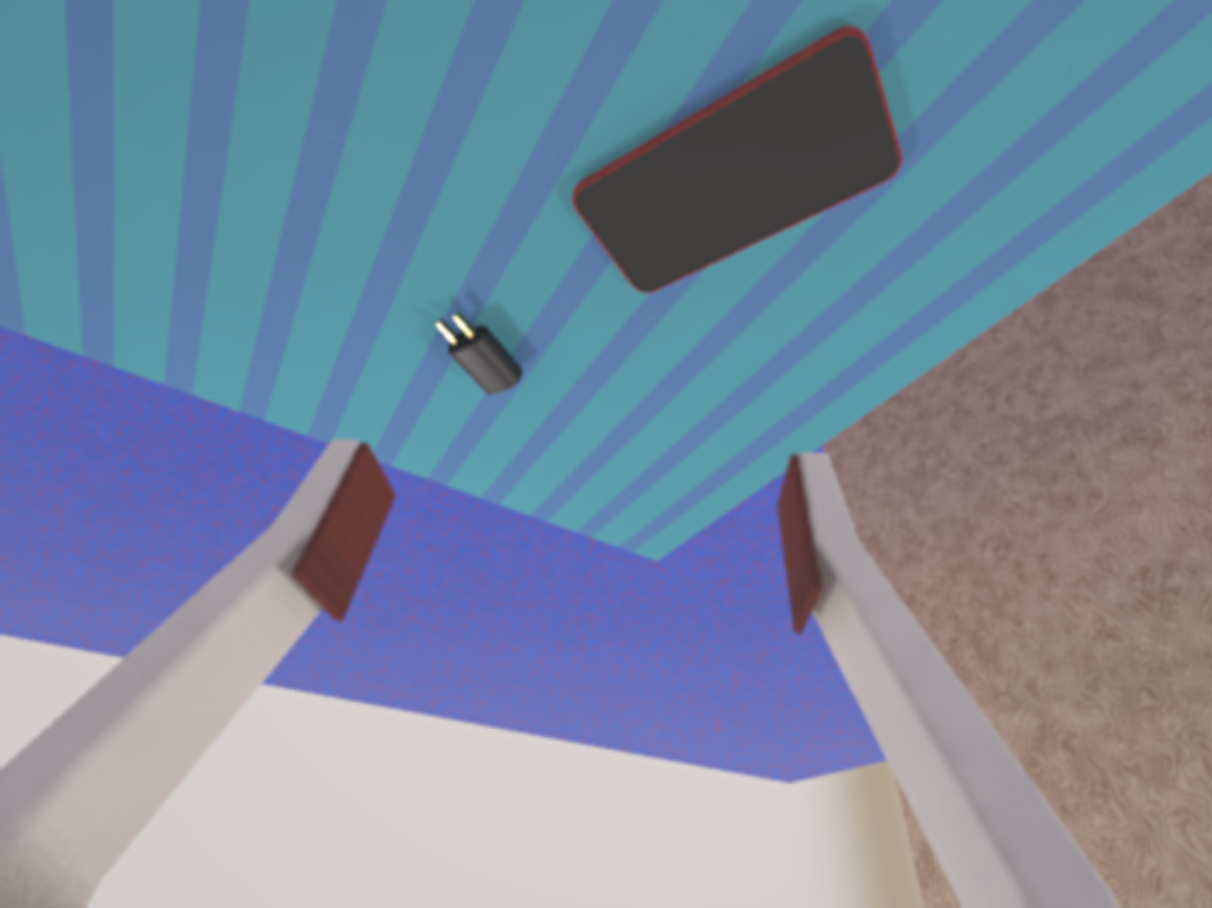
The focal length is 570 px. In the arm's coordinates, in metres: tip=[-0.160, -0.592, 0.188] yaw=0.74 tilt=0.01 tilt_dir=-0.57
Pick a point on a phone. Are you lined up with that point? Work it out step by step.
Phone: pixel (746, 164)
Spot straight below the gripper: (639, 101)
Offset right in the image: about 0.051 m
Offset up in the image: about -0.025 m
Image right, in the arm's axes = (cos(yaw), sin(yaw)) = (cos(0.74), sin(0.74)) = (0.738, 0.674)
Image up, in the arm's axes = (-sin(yaw), cos(yaw)) = (-0.674, 0.738)
Move = offset right * image right + offset up * image up = 0.051 * (0.738, 0.674) + (-0.025) * (-0.674, 0.738) = (0.054, 0.016) m
Target = tip + move = (-0.160, -0.592) + (0.054, 0.016) = (-0.106, -0.576) m
Length of the move = sqrt(0.054^2 + 0.016^2) = 0.056 m
Lined up (within 0.02 m)? 0.056 >= 0.02, so no
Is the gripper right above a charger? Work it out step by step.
Charger: pixel (482, 355)
Spot straight below the gripper: (639, 101)
Offset right in the image: about -0.098 m
Offset up in the image: about -0.141 m
Image right, in the arm's axes = (cos(yaw), sin(yaw)) = (cos(0.74), sin(0.74)) = (0.738, 0.674)
Image up, in the arm's axes = (-sin(yaw), cos(yaw)) = (-0.674, 0.738)
Move = offset right * image right + offset up * image up = -0.098 * (0.738, 0.674) + (-0.141) * (-0.674, 0.738) = (0.023, -0.170) m
Target = tip + move = (-0.160, -0.592) + (0.023, -0.170) = (-0.137, -0.762) m
Length of the move = sqrt(0.023^2 + (-0.170)^2) = 0.172 m
Lined up (within 0.02 m)? 0.172 >= 0.02, so no
